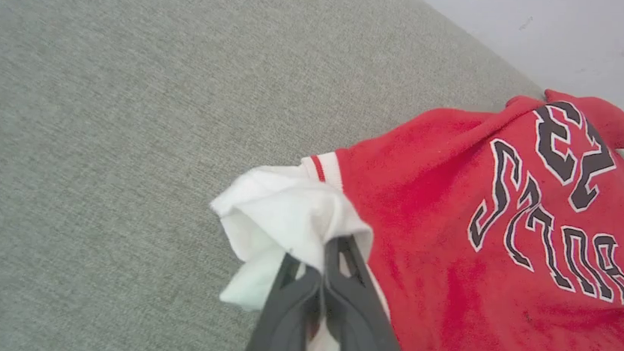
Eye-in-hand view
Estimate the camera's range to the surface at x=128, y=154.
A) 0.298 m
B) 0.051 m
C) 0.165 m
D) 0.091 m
C
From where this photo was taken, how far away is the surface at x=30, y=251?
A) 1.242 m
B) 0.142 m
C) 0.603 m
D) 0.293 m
B
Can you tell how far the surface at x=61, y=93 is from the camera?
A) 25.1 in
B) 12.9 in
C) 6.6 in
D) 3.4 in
C
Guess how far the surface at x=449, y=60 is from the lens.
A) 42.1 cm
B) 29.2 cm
B
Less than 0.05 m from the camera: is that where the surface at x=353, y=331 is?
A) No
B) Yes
A
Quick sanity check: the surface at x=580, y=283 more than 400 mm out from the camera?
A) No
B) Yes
A
